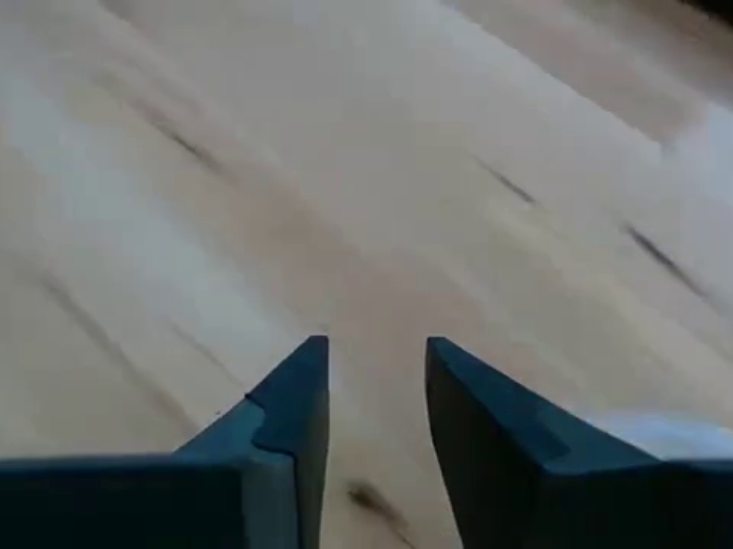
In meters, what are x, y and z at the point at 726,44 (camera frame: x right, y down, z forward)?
(0.137, -0.087, 0.194)

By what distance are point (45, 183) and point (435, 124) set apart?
0.152 meters

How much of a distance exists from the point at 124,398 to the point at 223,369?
0.035 metres

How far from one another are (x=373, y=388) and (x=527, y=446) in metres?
0.101

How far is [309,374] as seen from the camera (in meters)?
0.084

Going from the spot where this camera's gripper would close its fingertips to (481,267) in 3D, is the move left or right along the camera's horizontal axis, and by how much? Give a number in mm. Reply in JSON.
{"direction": "right", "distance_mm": 34}

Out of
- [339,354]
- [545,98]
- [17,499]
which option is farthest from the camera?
[545,98]

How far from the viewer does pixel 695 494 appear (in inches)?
1.46

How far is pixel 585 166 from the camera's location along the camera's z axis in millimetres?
182

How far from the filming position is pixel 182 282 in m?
0.173

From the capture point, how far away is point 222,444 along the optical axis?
0.061m

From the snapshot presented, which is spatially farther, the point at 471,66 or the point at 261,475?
the point at 471,66

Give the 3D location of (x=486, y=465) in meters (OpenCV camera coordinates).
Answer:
(0.017, 0.028, 0.073)

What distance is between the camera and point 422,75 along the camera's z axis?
0.196 metres

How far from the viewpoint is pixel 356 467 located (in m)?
0.154

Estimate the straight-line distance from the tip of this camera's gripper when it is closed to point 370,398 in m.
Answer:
0.055

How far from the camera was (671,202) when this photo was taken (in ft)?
0.582

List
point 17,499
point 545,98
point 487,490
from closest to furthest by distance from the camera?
point 17,499, point 487,490, point 545,98

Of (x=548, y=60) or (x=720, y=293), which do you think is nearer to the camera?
(x=720, y=293)

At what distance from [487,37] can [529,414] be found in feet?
0.573

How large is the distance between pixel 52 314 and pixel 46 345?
0.011 metres

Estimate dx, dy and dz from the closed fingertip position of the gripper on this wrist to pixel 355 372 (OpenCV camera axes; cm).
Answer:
(-0.9, 1.3, 5.3)

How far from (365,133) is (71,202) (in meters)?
0.115

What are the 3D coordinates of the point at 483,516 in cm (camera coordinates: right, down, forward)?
(1.7, 3.6, 7.5)

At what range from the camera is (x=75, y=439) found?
6.21 inches

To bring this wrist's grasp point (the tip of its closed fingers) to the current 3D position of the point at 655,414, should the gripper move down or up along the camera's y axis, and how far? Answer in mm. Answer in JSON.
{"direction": "down", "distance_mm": 24}

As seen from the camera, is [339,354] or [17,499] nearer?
[17,499]
